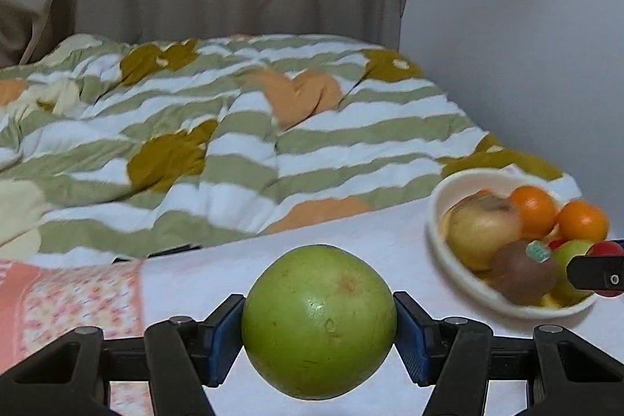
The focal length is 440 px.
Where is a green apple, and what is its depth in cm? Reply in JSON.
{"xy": [318, 321], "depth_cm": 11.8}
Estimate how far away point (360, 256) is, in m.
0.392
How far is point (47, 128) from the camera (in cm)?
74.4
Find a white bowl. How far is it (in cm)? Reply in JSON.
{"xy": [442, 242], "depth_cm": 36.5}
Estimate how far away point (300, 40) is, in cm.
124.5
